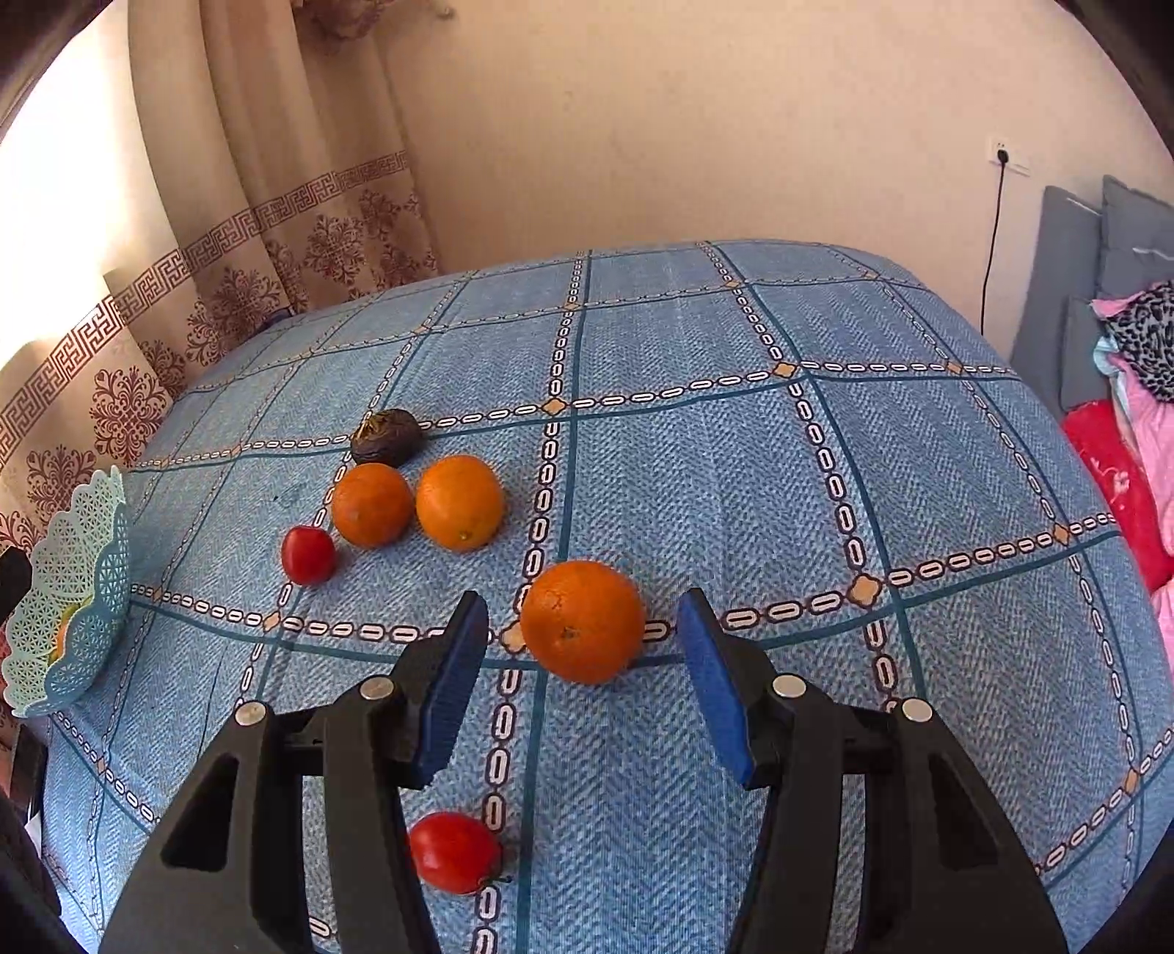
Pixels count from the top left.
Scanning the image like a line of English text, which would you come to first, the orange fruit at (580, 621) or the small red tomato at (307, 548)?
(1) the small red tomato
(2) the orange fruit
1
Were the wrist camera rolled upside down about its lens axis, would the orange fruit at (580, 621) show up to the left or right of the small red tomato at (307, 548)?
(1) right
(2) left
2
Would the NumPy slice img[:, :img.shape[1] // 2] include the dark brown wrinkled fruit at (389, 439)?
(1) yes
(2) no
1
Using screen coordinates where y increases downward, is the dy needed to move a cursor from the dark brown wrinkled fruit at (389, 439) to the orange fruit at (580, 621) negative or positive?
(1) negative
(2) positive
2
